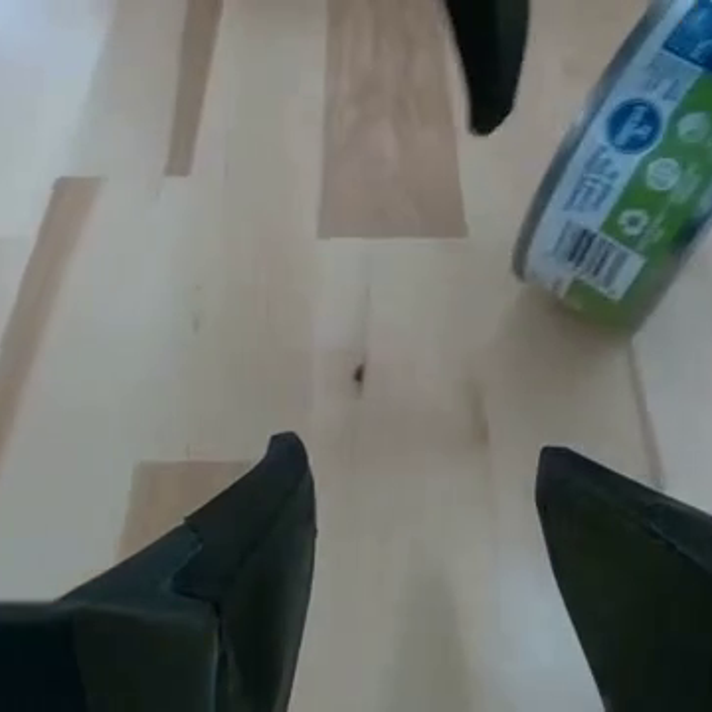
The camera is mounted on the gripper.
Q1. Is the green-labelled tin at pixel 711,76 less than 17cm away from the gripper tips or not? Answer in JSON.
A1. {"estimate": true}

